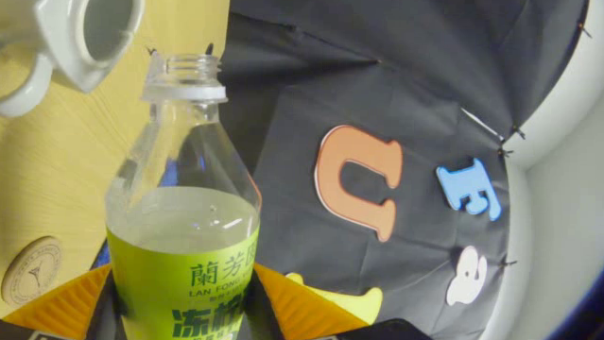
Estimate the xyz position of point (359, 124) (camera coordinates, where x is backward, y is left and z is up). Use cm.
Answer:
(-83.9, -16.3, 13.6)

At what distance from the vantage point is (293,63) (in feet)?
2.648

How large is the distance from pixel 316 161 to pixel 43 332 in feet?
2.355

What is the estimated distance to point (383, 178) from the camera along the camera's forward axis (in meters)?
0.812

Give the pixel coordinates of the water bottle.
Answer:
[183, 231]

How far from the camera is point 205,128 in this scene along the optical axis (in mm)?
100

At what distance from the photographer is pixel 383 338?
80 mm

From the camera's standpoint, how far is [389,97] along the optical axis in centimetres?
87.7

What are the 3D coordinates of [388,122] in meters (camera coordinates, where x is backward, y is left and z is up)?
(-0.867, -0.257, 0.146)

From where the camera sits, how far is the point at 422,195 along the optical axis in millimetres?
838

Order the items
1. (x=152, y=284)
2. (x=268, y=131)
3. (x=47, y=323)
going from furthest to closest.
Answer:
(x=268, y=131), (x=152, y=284), (x=47, y=323)

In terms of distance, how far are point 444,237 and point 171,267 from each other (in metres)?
0.890

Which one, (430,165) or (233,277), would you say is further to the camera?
(430,165)

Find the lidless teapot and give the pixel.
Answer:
(64, 14)

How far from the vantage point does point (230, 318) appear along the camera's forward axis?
11.3 centimetres

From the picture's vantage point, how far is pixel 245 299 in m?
0.121

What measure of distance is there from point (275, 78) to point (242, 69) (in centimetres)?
9.0

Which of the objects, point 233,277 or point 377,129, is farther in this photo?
point 377,129
